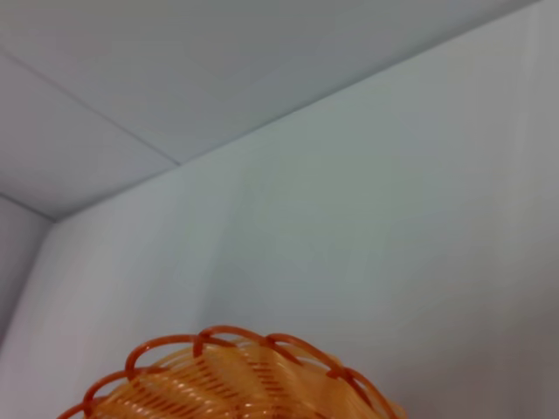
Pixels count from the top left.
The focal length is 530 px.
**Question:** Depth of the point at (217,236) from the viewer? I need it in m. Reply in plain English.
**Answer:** The z-distance from the camera to the point at (217,236) is 0.490 m.

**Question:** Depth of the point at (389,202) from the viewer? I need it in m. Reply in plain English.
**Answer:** The z-distance from the camera to the point at (389,202) is 0.350 m.

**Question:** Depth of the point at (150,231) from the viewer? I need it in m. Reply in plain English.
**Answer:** The z-distance from the camera to the point at (150,231) is 0.601 m.

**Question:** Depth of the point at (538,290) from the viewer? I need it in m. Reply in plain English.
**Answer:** The z-distance from the camera to the point at (538,290) is 0.253 m.

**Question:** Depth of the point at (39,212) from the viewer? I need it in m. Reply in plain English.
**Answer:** The z-distance from the camera to the point at (39,212) is 0.878 m.

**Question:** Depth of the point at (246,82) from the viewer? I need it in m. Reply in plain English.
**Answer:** The z-distance from the camera to the point at (246,82) is 0.456 m.

